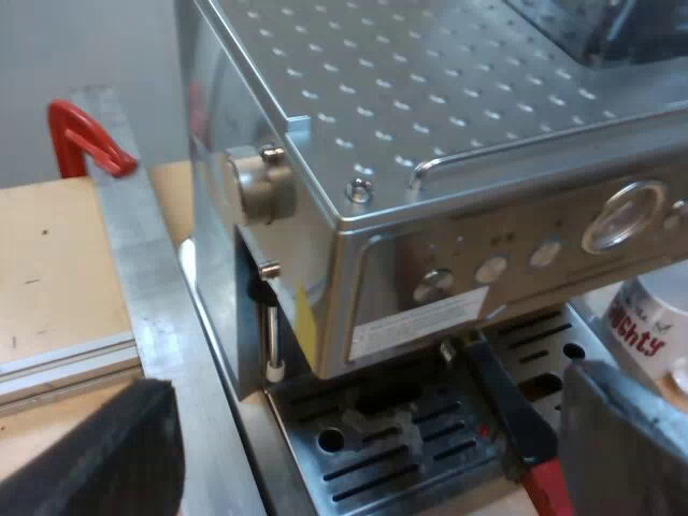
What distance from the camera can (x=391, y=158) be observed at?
10.02 inches

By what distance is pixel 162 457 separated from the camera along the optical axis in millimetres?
110

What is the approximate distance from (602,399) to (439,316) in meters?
0.20

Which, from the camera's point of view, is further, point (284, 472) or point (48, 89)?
point (48, 89)

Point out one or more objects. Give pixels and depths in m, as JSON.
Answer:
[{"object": "coffee machine", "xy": [430, 161], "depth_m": 0.243}]

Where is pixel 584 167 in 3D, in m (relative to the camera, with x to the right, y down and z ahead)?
(0.095, -0.044, 0.268)

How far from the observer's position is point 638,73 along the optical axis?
322mm

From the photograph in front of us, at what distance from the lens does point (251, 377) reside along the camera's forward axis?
475mm

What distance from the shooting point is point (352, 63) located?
0.30 m

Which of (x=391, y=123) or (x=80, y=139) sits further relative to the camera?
(x=80, y=139)

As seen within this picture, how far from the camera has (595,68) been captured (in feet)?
1.05

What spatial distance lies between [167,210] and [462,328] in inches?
17.32

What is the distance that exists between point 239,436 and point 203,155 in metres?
0.20

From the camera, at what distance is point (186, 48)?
380mm

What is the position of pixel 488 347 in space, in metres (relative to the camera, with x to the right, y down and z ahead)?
(0.074, 0.040, 0.356)

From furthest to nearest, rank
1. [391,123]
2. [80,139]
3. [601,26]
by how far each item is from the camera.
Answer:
[80,139] > [601,26] > [391,123]

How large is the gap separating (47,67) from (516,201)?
2.202ft

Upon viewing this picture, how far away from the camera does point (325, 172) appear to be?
0.24 metres
